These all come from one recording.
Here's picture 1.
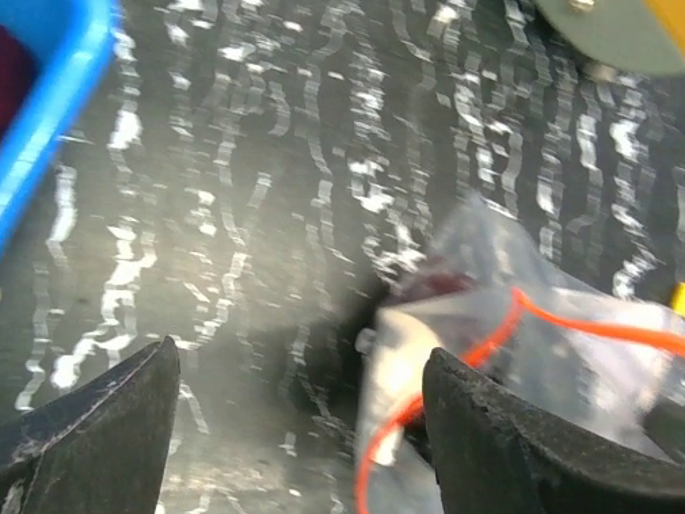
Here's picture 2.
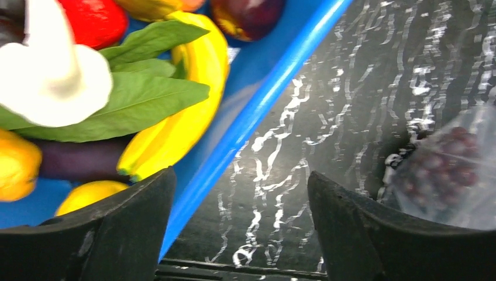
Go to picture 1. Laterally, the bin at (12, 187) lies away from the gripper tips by 122 millimeters to the left.
